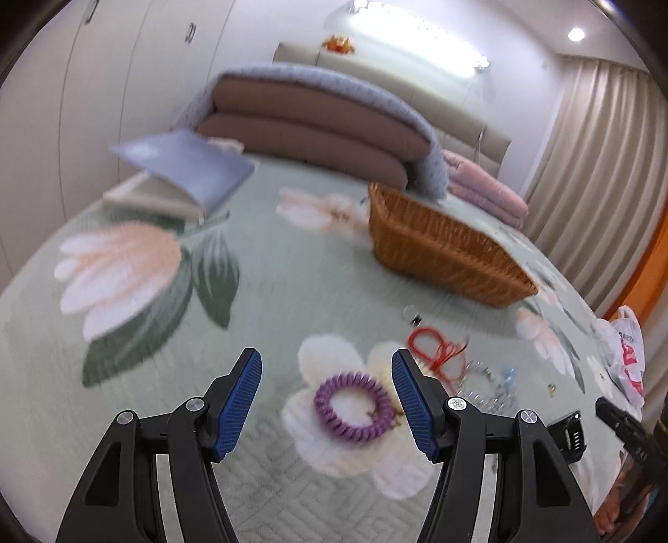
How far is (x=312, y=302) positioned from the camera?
0.233 m

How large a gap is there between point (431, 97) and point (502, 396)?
1.918m

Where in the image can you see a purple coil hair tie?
(353, 408)

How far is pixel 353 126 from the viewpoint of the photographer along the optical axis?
1.964 ft

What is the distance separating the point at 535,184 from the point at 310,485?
8.792 feet

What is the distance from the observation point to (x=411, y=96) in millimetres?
1352

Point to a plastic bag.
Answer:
(624, 354)

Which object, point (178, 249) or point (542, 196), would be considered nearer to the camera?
point (178, 249)

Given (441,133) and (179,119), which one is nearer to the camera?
(179,119)

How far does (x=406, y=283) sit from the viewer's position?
0.308 m

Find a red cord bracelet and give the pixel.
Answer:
[434, 349]

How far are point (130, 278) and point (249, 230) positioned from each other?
15.4 centimetres

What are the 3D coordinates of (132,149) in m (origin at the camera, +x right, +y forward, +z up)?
(-0.270, 0.240, 0.188)

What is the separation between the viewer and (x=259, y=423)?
13.5 centimetres

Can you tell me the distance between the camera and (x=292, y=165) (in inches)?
23.95

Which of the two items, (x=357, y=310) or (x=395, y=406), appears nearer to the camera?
(x=395, y=406)

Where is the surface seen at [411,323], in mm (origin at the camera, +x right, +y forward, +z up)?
(84, 252, -39)

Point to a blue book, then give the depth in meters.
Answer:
(184, 167), 0.300 meters

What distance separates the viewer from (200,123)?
21.36 inches

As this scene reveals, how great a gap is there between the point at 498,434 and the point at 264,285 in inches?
8.33

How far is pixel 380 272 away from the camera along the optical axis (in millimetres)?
310
